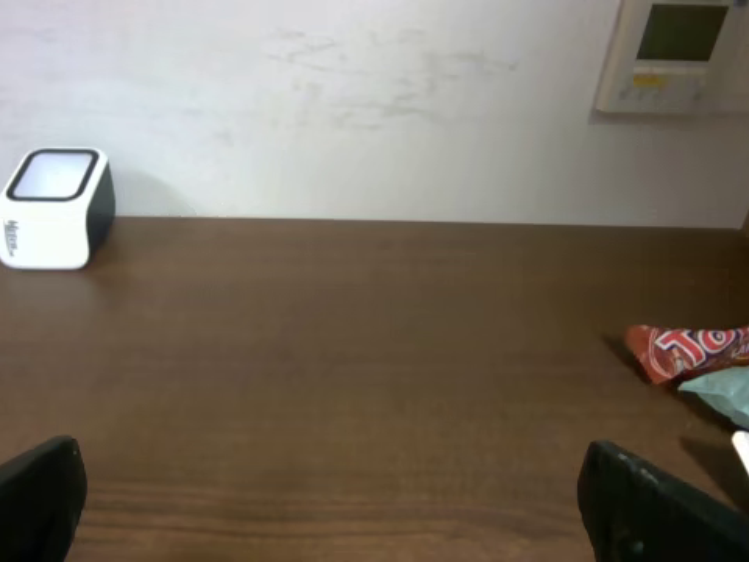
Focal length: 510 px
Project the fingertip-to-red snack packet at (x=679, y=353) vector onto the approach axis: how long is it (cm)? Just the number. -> 24.2
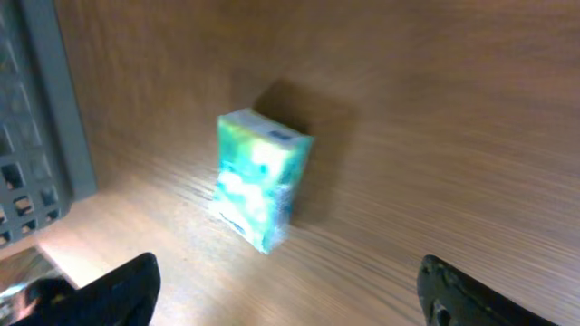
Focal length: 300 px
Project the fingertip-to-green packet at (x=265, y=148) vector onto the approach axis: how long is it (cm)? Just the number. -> 6.9
